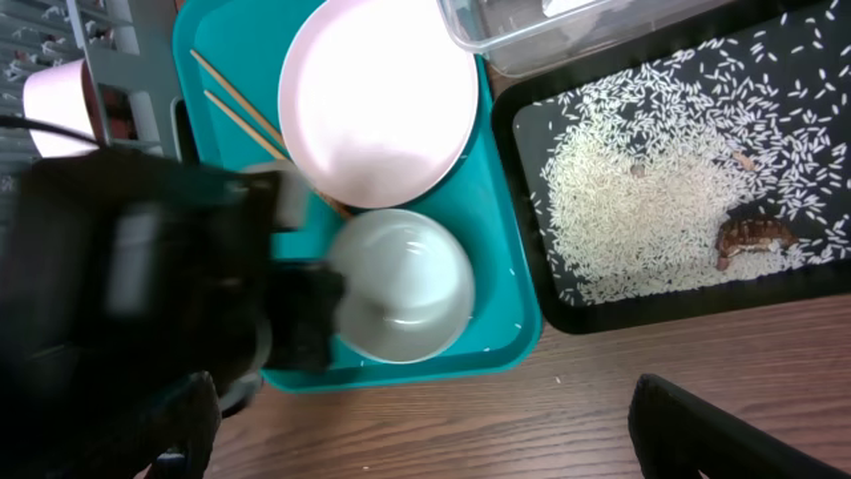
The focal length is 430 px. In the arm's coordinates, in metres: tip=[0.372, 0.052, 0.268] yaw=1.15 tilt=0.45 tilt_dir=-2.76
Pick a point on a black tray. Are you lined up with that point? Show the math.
Black tray: at (814, 281)
Where the gripper would land: (532, 243)
Gap right in the picture: about 0.181 m
Gap up in the picture: about -0.014 m
Picture right, in the arm's axes = (cos(yaw), sin(yaw)) = (cos(1.15), sin(1.15)) = (0.408, 0.913)
Picture up, in the arm's axes = (-sin(yaw), cos(yaw)) = (-0.913, 0.408)
Move = gap right * picture right + gap up * picture up = 0.181 * (0.408, 0.913) + (-0.014) * (-0.913, 0.408) = (0.087, 0.160) m
New position = tip + move = (0.372, 0.052) + (0.087, 0.160) = (0.459, 0.212) m
Distance to move = sqrt(0.087^2 + 0.160^2) = 0.182 m
Lined up (within 0.02 m)? 0.182 >= 0.02, so no
